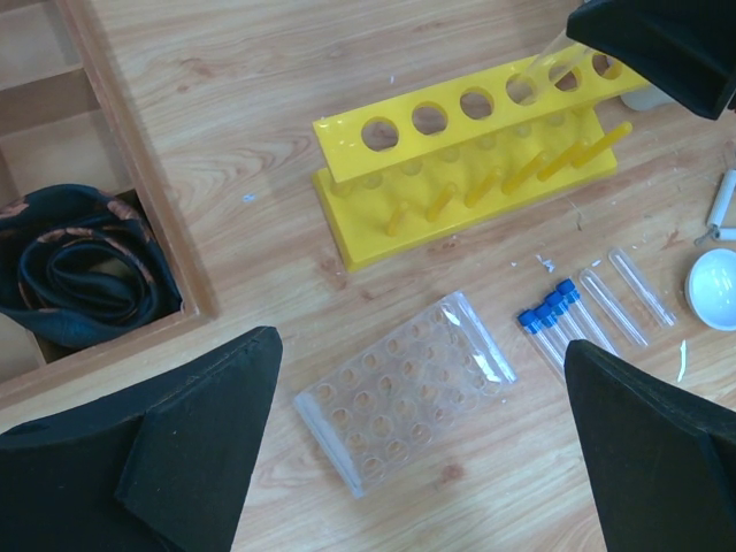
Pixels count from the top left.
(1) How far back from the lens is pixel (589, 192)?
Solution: 15.4 in
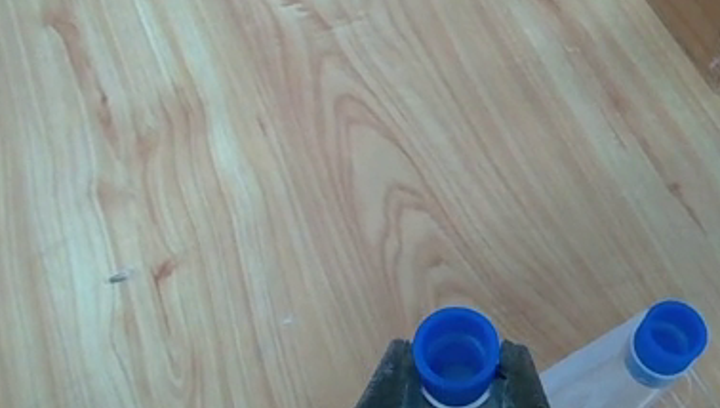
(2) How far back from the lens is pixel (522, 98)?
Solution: 11.2 in
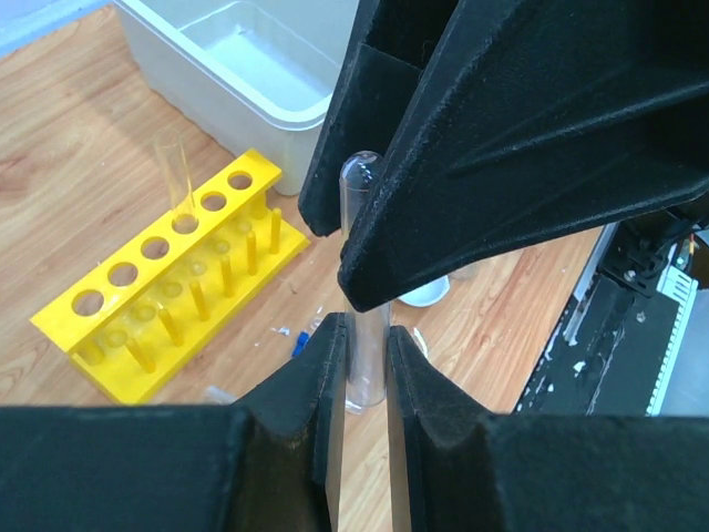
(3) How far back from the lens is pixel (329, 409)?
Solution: 3.3 in
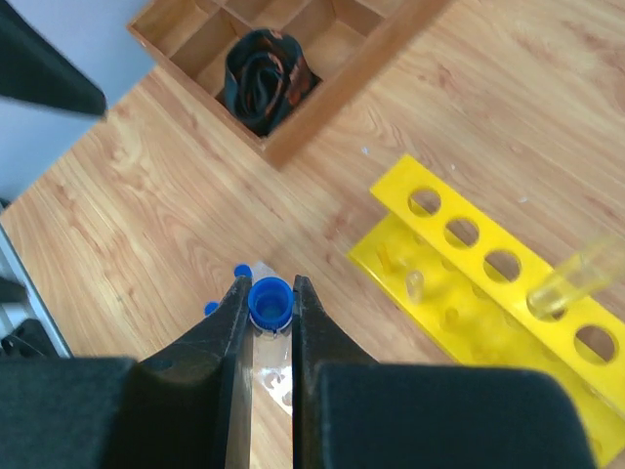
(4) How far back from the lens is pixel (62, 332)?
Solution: 16.9 in
